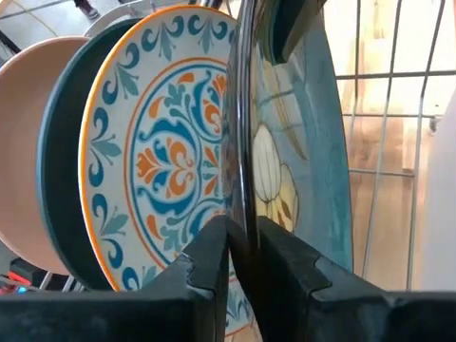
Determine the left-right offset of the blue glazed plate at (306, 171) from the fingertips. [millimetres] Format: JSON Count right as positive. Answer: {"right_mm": 43}
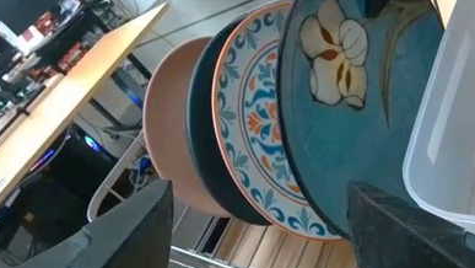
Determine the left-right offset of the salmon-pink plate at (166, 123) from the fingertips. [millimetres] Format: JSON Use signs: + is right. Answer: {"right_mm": -66}
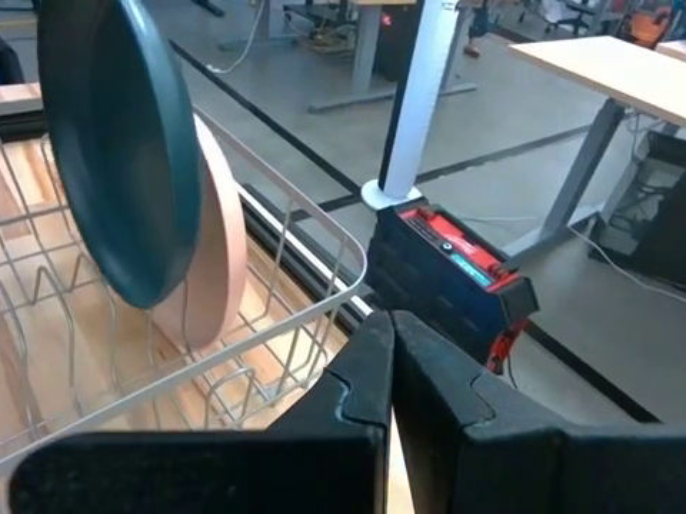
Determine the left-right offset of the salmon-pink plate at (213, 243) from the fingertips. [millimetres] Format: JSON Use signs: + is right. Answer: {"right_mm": -104}
